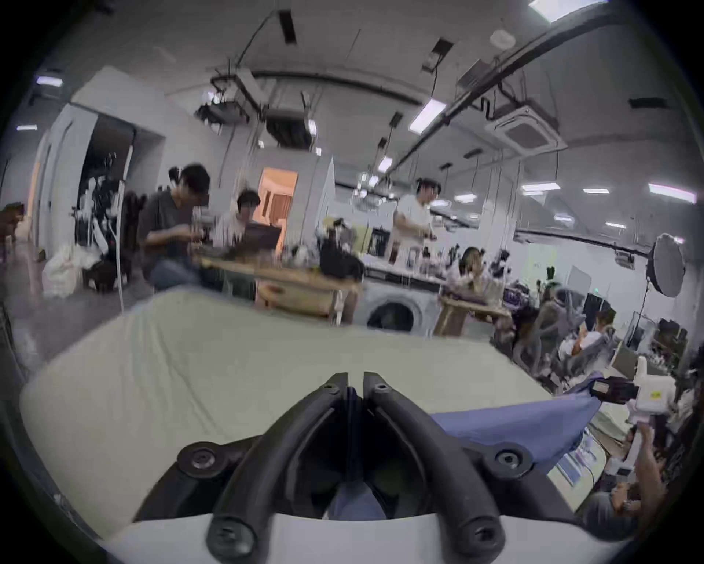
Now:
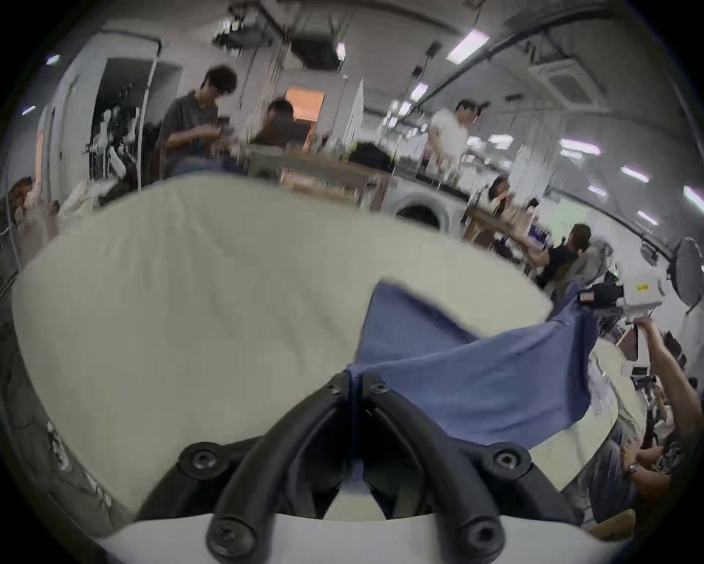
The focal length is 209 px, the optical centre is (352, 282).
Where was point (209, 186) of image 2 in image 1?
[185, 306]
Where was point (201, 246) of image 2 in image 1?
[191, 415]
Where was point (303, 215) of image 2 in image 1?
[278, 351]
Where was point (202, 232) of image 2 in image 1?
[187, 392]
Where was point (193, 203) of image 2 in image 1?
[171, 340]
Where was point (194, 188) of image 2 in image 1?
[171, 311]
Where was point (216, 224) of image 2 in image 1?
[198, 380]
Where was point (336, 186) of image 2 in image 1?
[309, 296]
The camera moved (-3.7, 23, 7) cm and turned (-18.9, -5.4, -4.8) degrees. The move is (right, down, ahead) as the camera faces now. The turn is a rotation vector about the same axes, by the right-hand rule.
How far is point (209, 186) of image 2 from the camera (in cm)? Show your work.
Same point in image 1: (185, 306)
Lens distortion: too large to triangulate
Depth by eye ≈ 76.0 cm
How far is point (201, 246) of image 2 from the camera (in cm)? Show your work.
Same point in image 1: (191, 415)
Lens distortion: too large to triangulate
Depth by eye ≈ 36.8 cm
